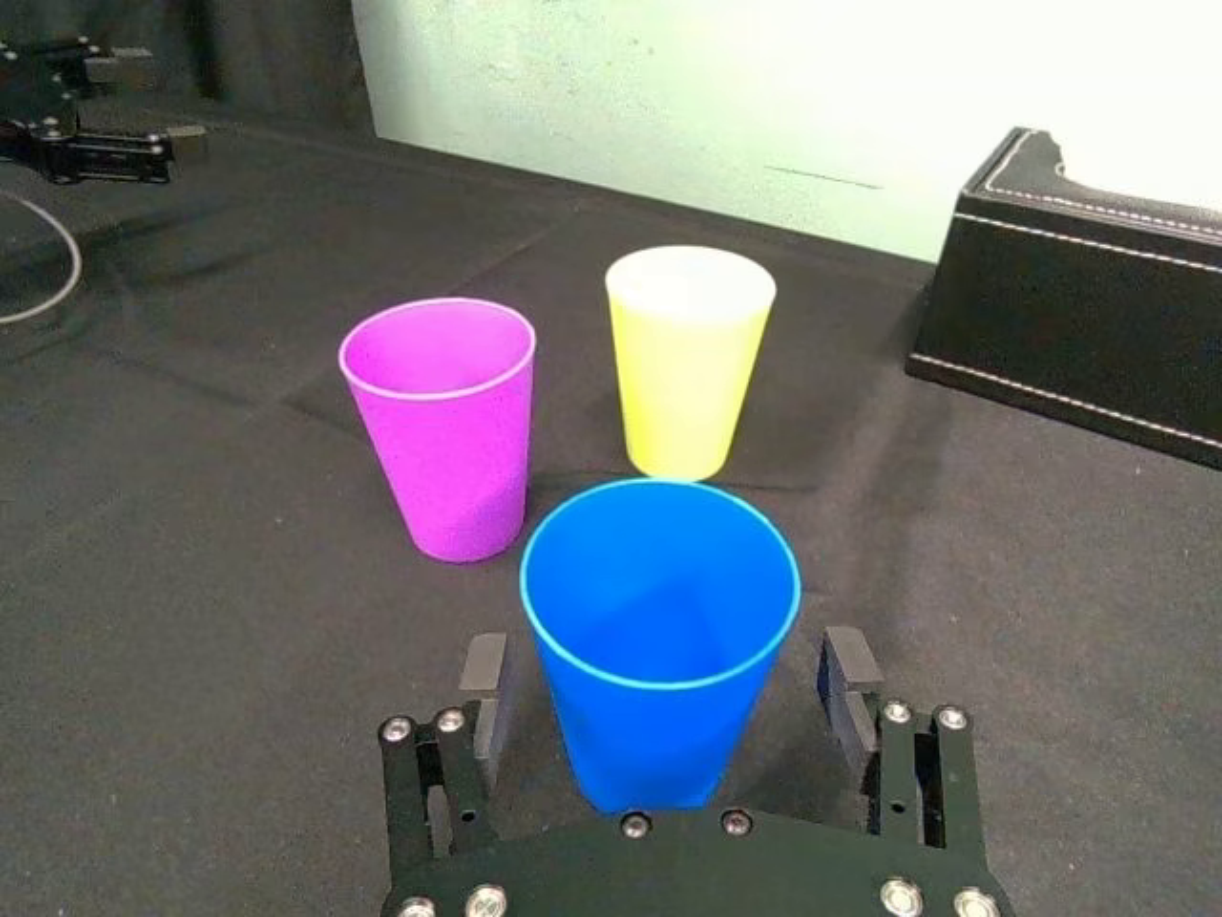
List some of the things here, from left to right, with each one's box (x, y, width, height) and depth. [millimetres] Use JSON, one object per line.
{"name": "purple plastic cup", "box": [338, 298, 199, 264], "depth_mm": 287}
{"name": "blue plastic cup", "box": [519, 480, 281, 332], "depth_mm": 220}
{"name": "yellow plastic cup", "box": [605, 246, 170, 235], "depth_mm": 259}
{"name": "black leather box", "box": [907, 130, 315, 338], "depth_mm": 328}

